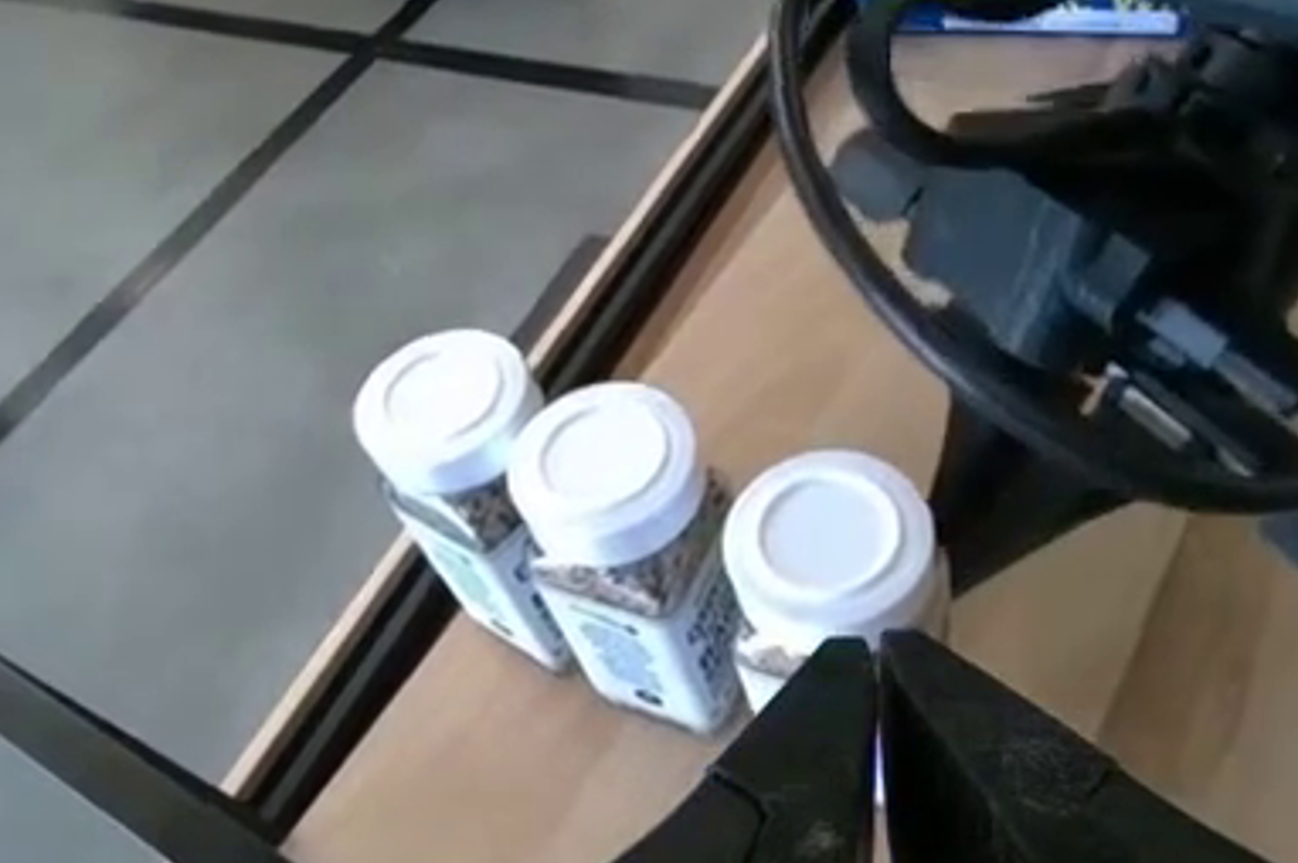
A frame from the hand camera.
Prompt: Can I get the width of the lid at (x=606, y=477)?
Response: 1.7 inches

Prompt: Distance between the lid at (x=606, y=477) and the white-capped jar at (x=450, y=399) please
Response: 2.0 inches

Prompt: Work out how far the white-capped jar at (x=450, y=399) is from the camera's viewpoint.
Response: 10.7 inches

